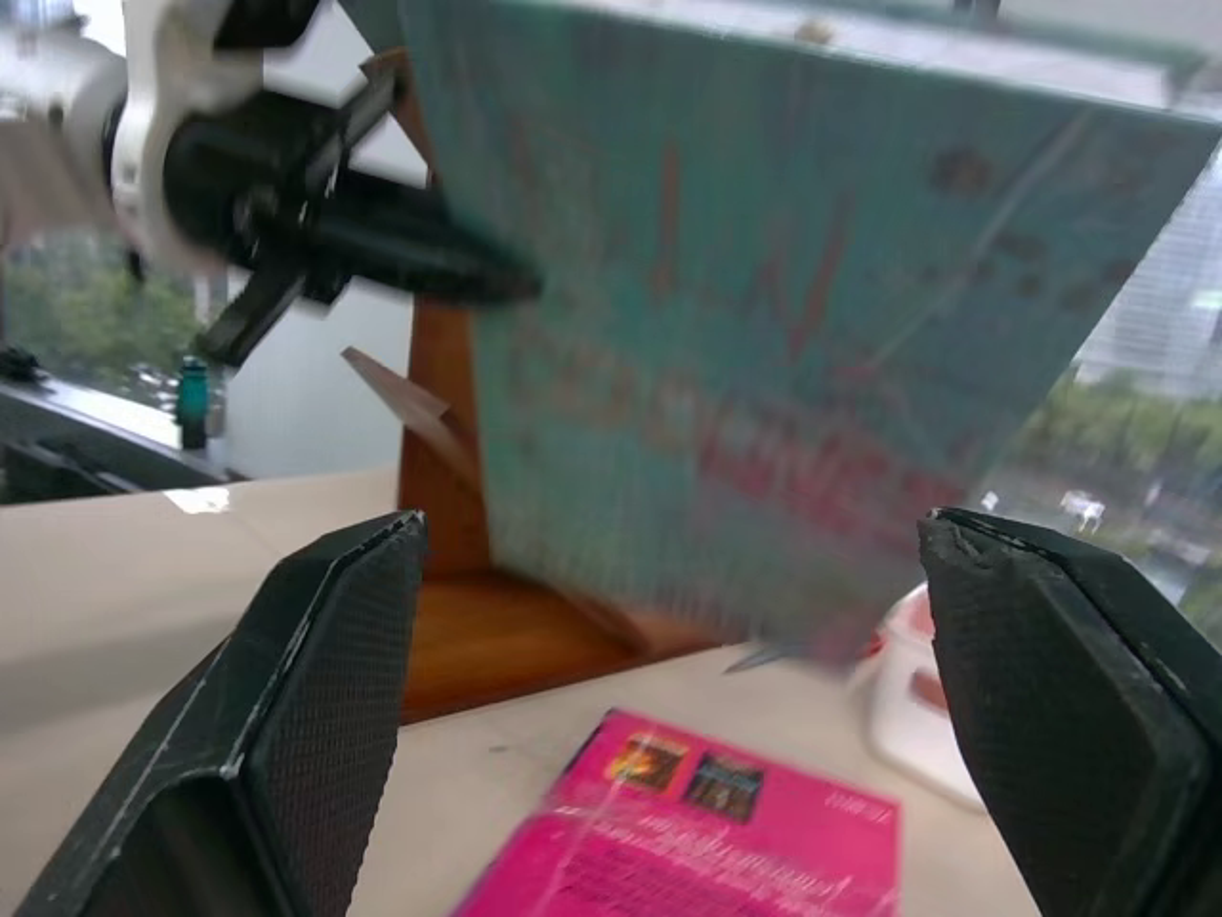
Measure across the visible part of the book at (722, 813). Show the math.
Physical span ≈ 17.3 cm
Edges: (537, 813), (900, 813)
Apparent span = 900 - 537 = 363 px
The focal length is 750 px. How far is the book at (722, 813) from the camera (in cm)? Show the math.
Depth = focal length * physical span / apparent span = 750 * 17.3 / 363 = 35.7 cm
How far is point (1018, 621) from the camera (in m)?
0.08
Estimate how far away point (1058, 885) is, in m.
0.07
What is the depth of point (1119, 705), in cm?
6.2
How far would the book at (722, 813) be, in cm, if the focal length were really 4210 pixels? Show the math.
Depth = focal length * physical span / apparent span = 4210 * 17.3 / 363 = 200.6 cm
